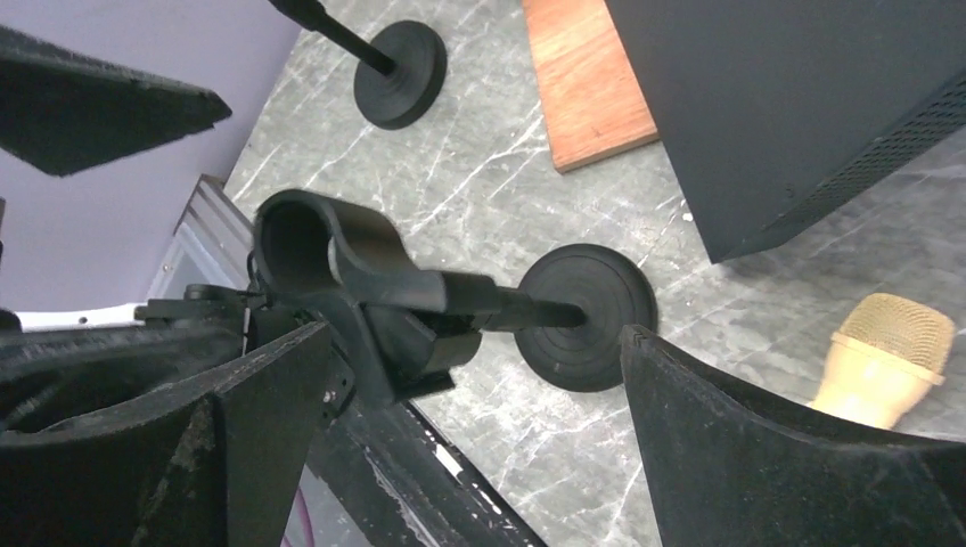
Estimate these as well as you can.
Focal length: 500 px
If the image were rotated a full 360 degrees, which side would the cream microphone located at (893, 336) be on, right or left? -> right
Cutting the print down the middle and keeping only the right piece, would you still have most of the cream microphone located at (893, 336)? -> yes
